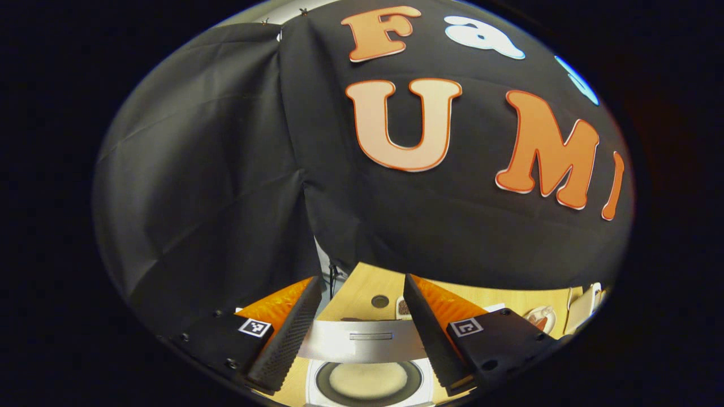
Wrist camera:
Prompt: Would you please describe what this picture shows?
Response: A fisheye view shows a two-fingered gripper with orange and black fingers above a light wooden surface holding a few items, with a black cloth bearing large orange and pale blue letters behind it.

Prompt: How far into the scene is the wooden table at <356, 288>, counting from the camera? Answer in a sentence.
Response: The camera is separated from the wooden table at <356, 288> by 54.3 centimetres.

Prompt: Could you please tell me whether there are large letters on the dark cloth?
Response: Yes, there are large letters on the dark cloth.

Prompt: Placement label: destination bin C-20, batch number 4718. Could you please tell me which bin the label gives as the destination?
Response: Bin C-20

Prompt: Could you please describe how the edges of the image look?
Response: Black around a rounded fisheye view

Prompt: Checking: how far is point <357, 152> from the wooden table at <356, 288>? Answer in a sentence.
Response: Measured in 3D, the distance from point <357, 152> to the wooden table at <356, 288> is 50.6 centimetres.

